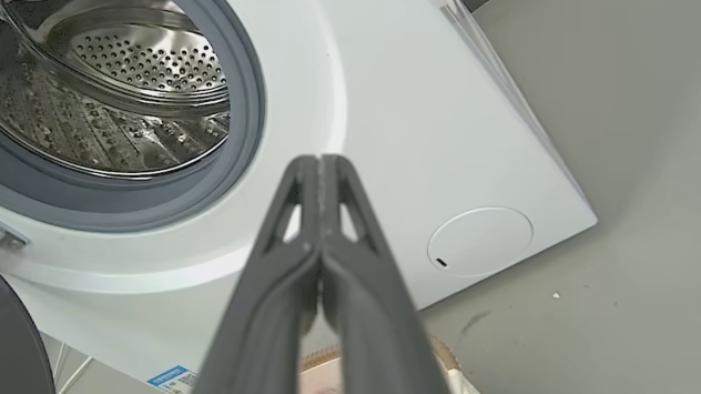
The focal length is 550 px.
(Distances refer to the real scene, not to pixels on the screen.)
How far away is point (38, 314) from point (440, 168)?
510 mm

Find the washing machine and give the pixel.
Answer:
(381,79)

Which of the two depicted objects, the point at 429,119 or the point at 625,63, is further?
the point at 625,63

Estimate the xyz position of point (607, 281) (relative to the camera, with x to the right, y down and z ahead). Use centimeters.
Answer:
(27.1, 8.8, 61.2)

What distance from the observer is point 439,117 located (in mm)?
496

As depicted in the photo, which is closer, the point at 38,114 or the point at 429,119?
the point at 429,119

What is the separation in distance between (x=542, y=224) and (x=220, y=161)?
349 mm

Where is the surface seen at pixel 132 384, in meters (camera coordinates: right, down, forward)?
(-0.433, 0.370, 1.093)

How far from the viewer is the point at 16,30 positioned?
784 millimetres

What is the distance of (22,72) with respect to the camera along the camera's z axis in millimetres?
770

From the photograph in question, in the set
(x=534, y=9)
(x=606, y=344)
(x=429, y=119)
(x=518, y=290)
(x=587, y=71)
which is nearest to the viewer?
(x=429, y=119)

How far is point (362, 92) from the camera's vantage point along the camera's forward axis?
0.471 meters

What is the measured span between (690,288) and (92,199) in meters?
0.623

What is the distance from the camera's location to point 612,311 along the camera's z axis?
592mm

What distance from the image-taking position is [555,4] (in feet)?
3.001

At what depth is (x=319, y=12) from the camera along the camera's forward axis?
0.424 metres

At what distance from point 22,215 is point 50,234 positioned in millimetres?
36

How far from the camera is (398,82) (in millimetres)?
468
